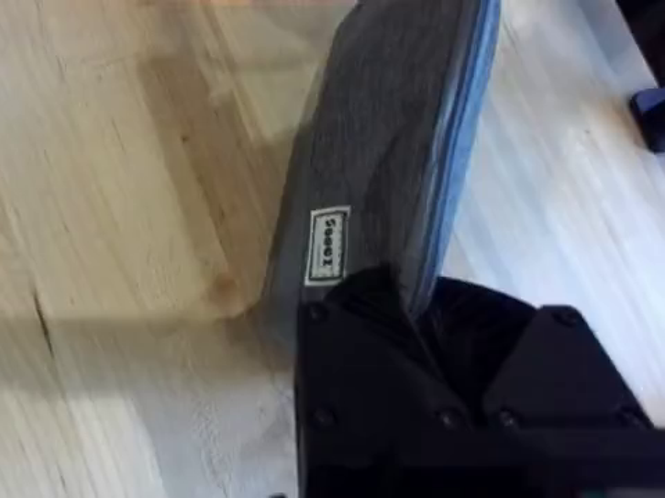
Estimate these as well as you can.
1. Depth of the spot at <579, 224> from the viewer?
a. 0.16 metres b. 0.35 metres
b
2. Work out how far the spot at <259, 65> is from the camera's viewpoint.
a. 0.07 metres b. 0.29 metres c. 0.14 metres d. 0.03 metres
b
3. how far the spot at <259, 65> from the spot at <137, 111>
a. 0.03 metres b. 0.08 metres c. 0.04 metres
b
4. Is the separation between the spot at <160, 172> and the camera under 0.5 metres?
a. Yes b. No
a
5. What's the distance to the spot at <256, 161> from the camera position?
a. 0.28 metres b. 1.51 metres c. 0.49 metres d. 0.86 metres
a
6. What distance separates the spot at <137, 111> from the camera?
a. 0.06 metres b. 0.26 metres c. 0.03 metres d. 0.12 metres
b
